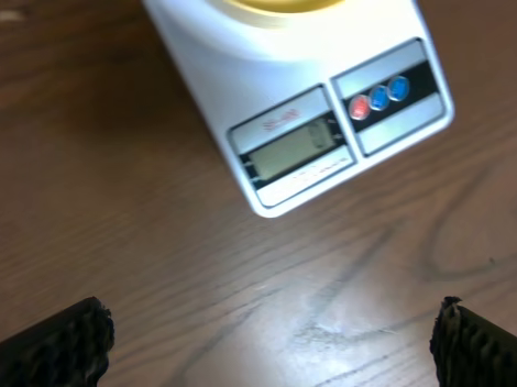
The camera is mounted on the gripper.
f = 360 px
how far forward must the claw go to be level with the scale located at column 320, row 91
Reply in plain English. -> 6.2 inches from the fingertips.
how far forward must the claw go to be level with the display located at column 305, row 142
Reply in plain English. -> 5.7 inches from the fingertips.
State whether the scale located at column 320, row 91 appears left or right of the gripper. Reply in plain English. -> I'm going with right.
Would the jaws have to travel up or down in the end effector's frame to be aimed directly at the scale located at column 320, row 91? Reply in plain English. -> It's up.
